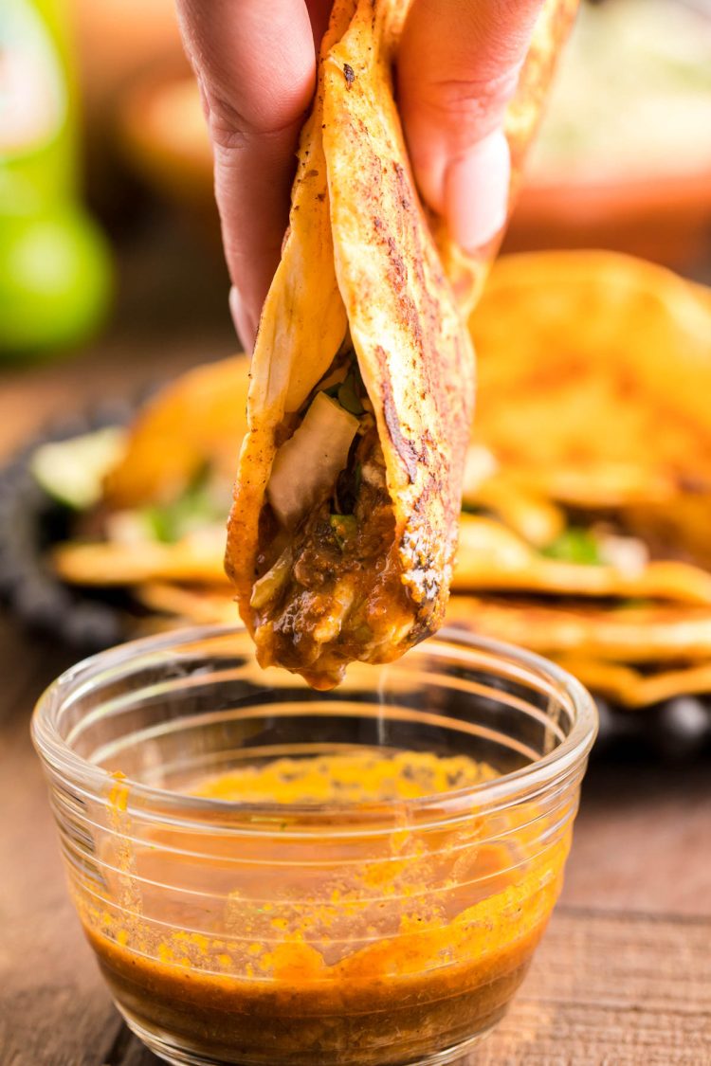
The maximum extent of the diced onion near x=310, y=459 is roughly 19 mm.
The maximum extent of the bowl rim near x=422, y=804 is roughly 86 mm.
The diced onion near x=310, y=459 has a width of 9 mm.
